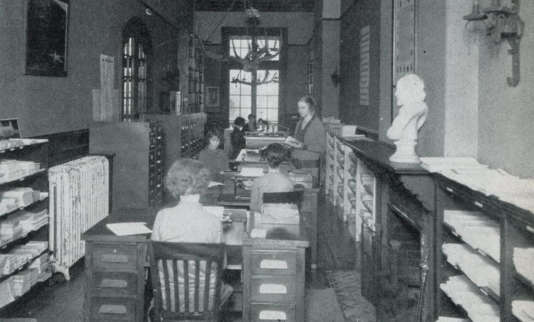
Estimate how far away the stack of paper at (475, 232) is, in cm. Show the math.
Edges: (443, 211), (499, 243)
Physical size: about 33.1 cm
Apparent size = sqrt((499 - 443)^2 + (243 - 211)^2) = 64 px
Focal length: about 560 px
Depth = focal length * physical size / apparent size = 560 * 33.1 / 64 = 289.6 cm
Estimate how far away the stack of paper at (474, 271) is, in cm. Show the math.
Edges: (442, 247), (499, 285)
Physical size: about 35.3 cm
Apparent size = sqrt((499 - 442)^2 + (285 - 247)^2) = 69 px
Depth = focal length * physical size / apparent size = 560 * 35.3 / 69 = 286.5 cm
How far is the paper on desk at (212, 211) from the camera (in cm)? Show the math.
Edges: (202, 207), (224, 209)
Physical size: about 15.9 cm
Apparent size = sqrt((224 - 202)^2 + (209 - 207)^2) = 22 px
Depth = focal length * physical size / apparent size = 560 * 15.9 / 22 = 404.7 cm
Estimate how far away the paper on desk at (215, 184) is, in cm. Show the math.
Edges: (207, 187), (224, 184)
Physical size: about 17.6 cm
Apparent size = sqrt((224 - 207)^2 + (187 - 184)^2) = 17 px
Depth = focal length * physical size / apparent size = 560 * 17.6 / 17 = 579.8 cm
